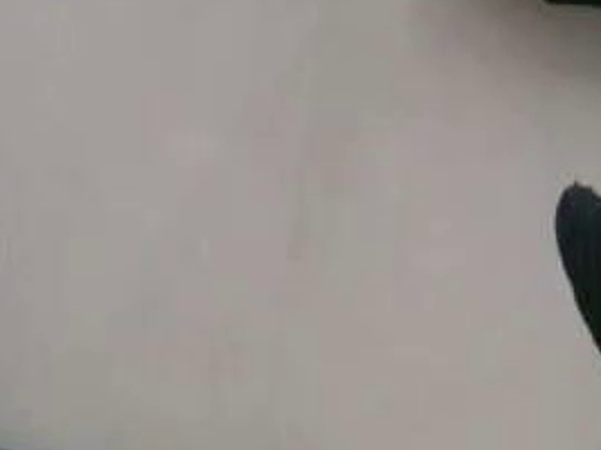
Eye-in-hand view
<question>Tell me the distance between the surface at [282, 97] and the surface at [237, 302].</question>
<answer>About 12.7 cm.</answer>
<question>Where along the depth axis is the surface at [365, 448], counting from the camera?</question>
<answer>About 61.1 cm.</answer>
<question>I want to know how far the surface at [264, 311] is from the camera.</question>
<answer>About 57.3 cm.</answer>
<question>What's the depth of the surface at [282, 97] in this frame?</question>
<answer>About 52.7 cm.</answer>
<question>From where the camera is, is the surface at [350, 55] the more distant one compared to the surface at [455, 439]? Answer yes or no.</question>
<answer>No.</answer>
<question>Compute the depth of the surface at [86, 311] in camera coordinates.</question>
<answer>About 56.6 cm.</answer>
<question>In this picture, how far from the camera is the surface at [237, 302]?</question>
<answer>About 57.0 cm.</answer>
